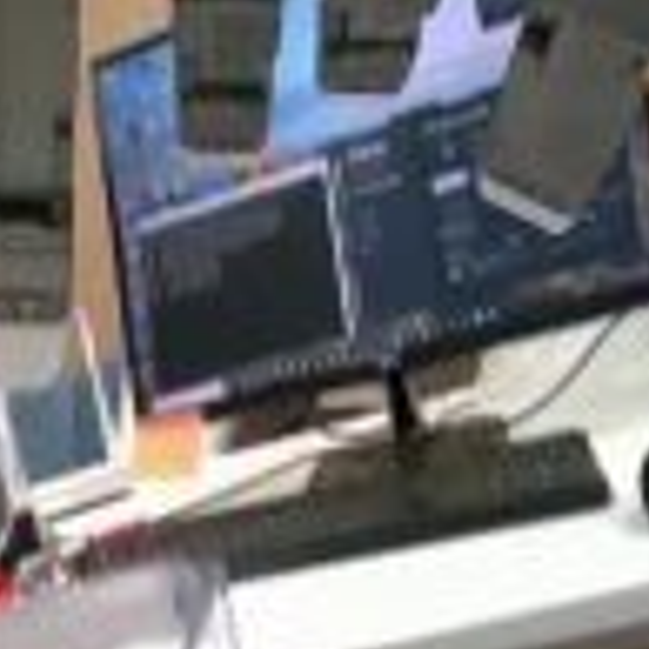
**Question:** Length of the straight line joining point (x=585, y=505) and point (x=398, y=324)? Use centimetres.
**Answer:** ~27.3 centimetres

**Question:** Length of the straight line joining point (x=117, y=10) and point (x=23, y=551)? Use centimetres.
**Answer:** ~198.6 centimetres

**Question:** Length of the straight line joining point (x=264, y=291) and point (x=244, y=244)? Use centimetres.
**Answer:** ~4.3 centimetres

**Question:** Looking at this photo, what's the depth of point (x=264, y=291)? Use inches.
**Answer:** ~37.3 inches

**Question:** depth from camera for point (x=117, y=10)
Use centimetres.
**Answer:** ~266.4 centimetres

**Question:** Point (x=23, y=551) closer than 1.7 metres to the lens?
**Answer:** yes

